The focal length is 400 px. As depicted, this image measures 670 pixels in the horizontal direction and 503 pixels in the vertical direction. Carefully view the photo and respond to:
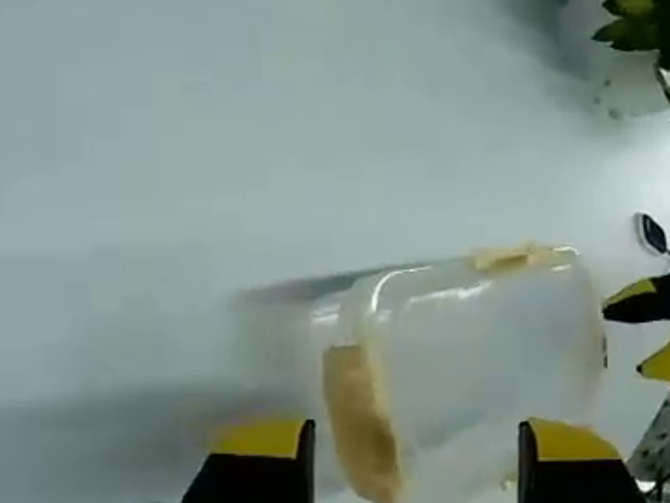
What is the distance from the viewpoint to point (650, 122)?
63.9cm

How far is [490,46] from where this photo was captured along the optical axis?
0.33 meters

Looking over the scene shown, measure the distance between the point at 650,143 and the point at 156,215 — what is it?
33.30 inches

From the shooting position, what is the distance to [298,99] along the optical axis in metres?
0.22

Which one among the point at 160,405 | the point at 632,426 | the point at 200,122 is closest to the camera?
the point at 160,405

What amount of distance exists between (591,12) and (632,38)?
0.343 ft

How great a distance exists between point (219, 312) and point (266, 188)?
0.214ft

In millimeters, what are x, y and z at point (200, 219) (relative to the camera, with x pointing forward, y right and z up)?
(181, -64, 14)

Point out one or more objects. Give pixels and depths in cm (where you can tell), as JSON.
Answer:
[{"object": "large white table", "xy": [103, 90], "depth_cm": 16.2}, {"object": "clear plastic food container", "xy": [473, 374]}, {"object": "yellow latch", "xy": [353, 422], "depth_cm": 13.5}]

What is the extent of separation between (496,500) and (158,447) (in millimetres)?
235

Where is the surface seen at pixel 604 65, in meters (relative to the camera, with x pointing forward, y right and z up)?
(0.384, 0.331, 0.240)

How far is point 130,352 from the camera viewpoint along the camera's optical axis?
6.11 inches

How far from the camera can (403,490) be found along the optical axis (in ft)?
0.42

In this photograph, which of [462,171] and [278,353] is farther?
[462,171]

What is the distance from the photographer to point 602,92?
401 millimetres

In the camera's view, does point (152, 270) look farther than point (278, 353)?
No

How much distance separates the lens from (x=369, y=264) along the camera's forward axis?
223 millimetres

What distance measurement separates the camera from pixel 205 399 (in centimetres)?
16.8
